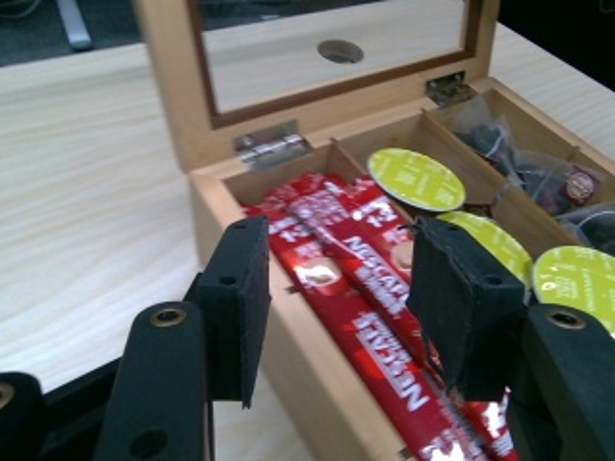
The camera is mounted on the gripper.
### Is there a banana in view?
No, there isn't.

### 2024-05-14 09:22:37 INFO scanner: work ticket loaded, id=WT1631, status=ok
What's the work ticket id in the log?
It's WT1631.

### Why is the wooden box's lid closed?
The wooden box's lid is actually open.

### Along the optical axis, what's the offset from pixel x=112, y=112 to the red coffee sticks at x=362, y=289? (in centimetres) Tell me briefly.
I'd say -16.5 centimetres.

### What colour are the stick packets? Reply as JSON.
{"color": "red"}

